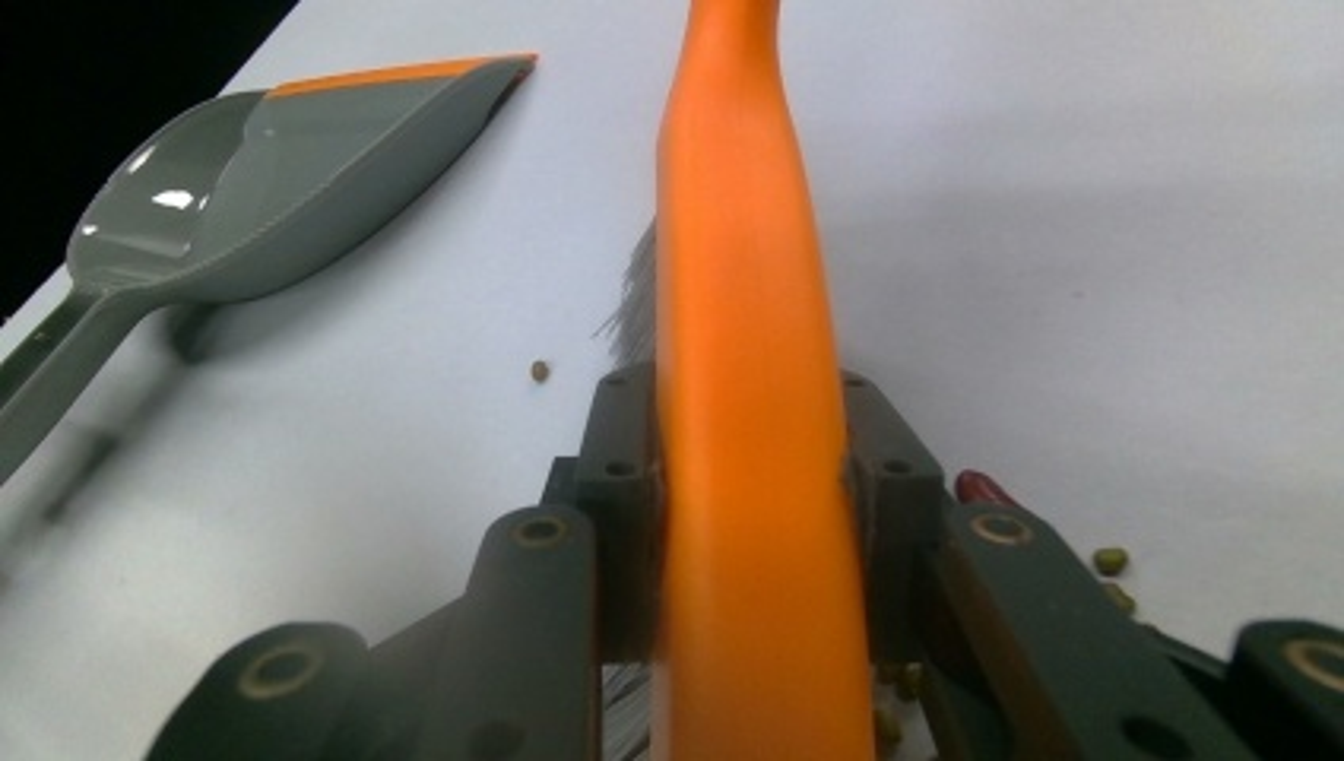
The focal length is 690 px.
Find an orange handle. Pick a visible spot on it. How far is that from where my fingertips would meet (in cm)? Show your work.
Where the fingertips would meet: at (725, 419), depth: about 11.2 cm
Orange handle: at (740, 286), depth: about 8.4 cm
Ahead = object depth - fingertip depth = 8.4 - 11.2 = -2.8 cm
Right of the fingertips: about 0.0 cm
Down from the fingertips: about -1.8 cm
Distance = sqrt(ahead^2 + right^2 + down^2) = sqrt((-2.8)^2 + 0.0^2 + (-1.8)^2) = 3.3 cm
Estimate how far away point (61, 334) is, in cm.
22.2
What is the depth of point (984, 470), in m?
0.122
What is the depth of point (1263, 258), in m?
0.122
